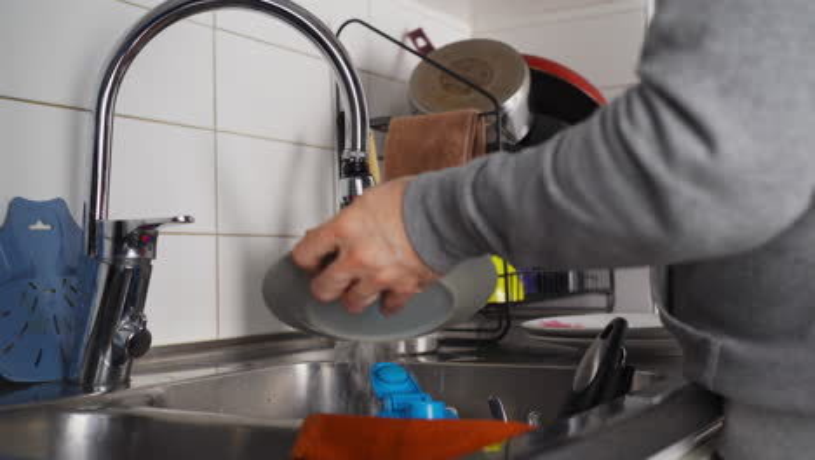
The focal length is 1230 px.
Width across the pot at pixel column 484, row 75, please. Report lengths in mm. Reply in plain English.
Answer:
The pot at pixel column 484, row 75 measures 154 millimetres across.
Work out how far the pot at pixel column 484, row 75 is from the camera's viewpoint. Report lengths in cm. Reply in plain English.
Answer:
Measured from the camera, the pot at pixel column 484, row 75 is 161.7 centimetres away.
